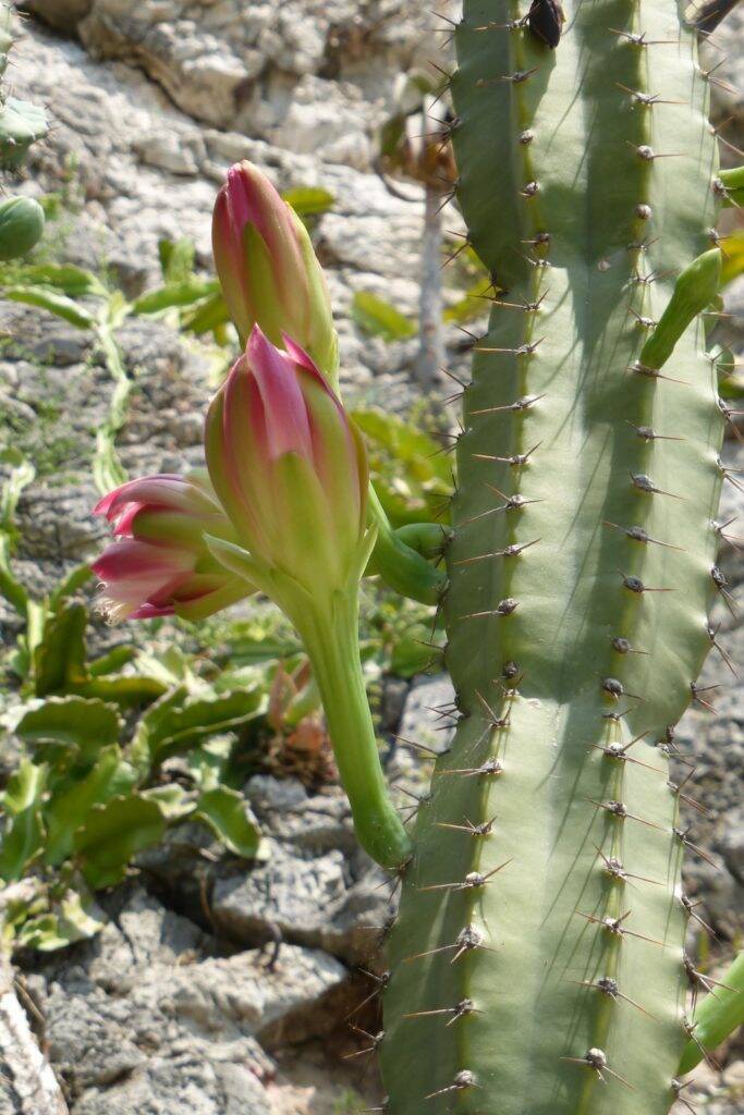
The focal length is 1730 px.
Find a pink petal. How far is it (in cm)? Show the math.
Position in the image: (279, 399)
Edges: (257, 326), (306, 460)
Size in the image = sqrt((306 - 257)**2 + (460 - 326)**2) = 143 px
Actual size ~ 4.2 cm
Depth = focal length * actual size / size in the image = 1730 * 4.2 / 143 = 50.8 cm
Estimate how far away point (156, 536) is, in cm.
56.5
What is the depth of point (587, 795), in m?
0.508
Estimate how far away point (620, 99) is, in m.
0.587
